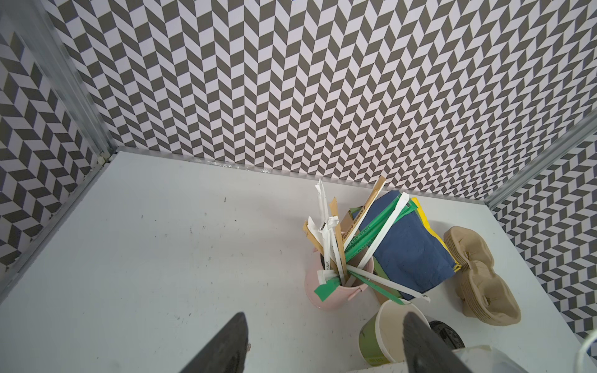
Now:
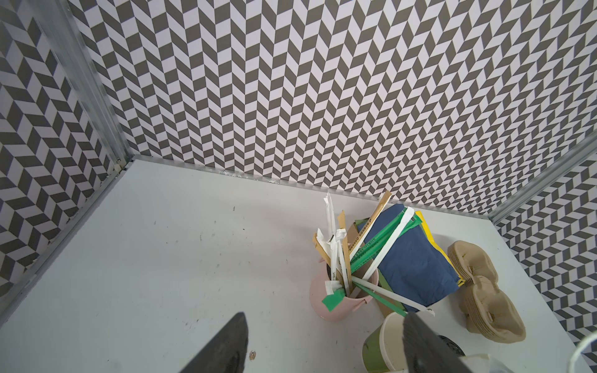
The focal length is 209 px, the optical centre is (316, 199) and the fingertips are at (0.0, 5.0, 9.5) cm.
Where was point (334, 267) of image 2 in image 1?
[328, 256]
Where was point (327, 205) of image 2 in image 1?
[319, 192]
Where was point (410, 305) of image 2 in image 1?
[406, 292]
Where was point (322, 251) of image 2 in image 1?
[314, 240]
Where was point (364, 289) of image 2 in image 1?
[359, 278]
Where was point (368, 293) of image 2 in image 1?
[363, 281]
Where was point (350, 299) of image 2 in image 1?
[345, 288]
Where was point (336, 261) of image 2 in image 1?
[330, 250]
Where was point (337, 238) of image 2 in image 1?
[329, 226]
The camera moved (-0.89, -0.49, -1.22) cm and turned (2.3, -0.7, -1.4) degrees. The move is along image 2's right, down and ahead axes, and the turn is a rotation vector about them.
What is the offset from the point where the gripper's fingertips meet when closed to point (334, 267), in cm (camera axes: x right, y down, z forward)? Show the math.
In image 1: (328, 256)
Lens distortion: small
With the camera's turn undone = (328, 256) rotated by (-2.3, 0.7, 1.4) degrees = (329, 265)
Disparity in x = 329 - 334 = -5 px, too small to triangulate
Estimated depth: about 29.2 cm
Right of the camera: about 2.5 cm
Down from the camera: about 8.9 cm
Offset = (right, down, depth) - fingertips = (2.5, 8.9, 29.2) - (0.0, 5.0, 9.5) = (2.5, 3.9, 19.7) cm
Would the fingertips close on that exact spot? no
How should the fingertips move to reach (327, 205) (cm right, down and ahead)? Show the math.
In image 1: (319, 192)
Lens distortion: small
With the camera's turn undone = (319, 192) rotated by (-2.3, 0.7, 1.4) degrees = (322, 200)
Disparity in x = 322 - 327 = -5 px, too small to triangulate
Estimated depth: about 30.3 cm
Right of the camera: about 1.7 cm
Down from the camera: about 0.7 cm
Offset = (right, down, depth) - fingertips = (1.7, 0.7, 30.3) - (0.0, 5.0, 9.5) = (1.7, -4.3, 20.8) cm
Would the fingertips close on that exact spot? no
